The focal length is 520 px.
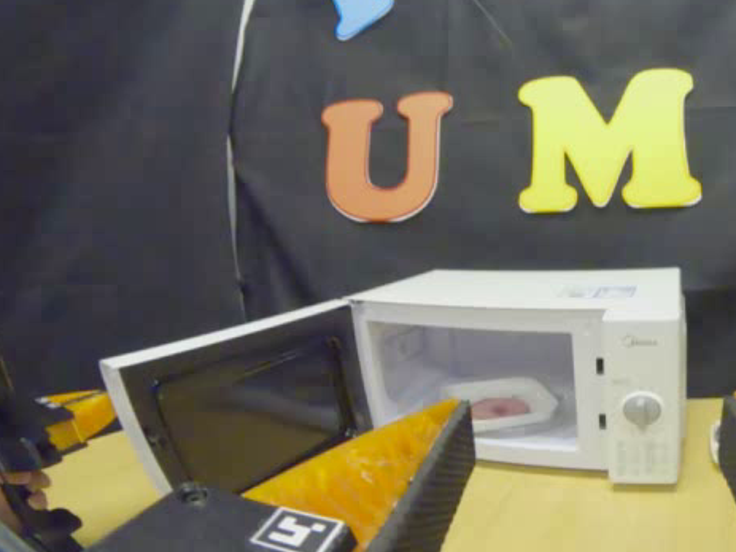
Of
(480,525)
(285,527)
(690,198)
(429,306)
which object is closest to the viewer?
(285,527)

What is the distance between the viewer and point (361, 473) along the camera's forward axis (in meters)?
0.119

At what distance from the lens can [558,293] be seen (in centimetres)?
60.7

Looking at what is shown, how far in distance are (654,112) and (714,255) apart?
1.023 feet

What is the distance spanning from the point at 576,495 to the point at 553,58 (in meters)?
0.831

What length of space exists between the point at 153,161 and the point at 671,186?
1.111 metres

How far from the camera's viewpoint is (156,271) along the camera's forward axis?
1135 mm

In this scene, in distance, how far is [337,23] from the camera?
100.4cm

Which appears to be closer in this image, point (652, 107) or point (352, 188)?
point (652, 107)

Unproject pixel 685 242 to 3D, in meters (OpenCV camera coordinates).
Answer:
(0.528, -0.055, 0.726)

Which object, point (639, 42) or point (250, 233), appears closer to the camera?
point (639, 42)

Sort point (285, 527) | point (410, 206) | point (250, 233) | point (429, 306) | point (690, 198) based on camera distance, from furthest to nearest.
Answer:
point (250, 233) > point (410, 206) > point (690, 198) > point (429, 306) > point (285, 527)

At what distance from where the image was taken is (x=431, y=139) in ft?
3.135

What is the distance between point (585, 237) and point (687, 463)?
0.487m

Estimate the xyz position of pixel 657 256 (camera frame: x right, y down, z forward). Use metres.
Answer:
(0.488, -0.029, 0.760)

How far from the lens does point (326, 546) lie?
3.22 inches

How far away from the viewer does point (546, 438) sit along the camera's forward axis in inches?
23.81

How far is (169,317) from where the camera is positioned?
114.9cm

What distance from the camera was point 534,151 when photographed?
34.11 inches

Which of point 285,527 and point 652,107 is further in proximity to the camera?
point 652,107

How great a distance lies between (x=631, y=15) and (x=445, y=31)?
38.4 cm

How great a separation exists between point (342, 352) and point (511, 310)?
0.235 metres

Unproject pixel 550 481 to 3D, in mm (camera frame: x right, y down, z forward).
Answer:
(197, 294, 555)
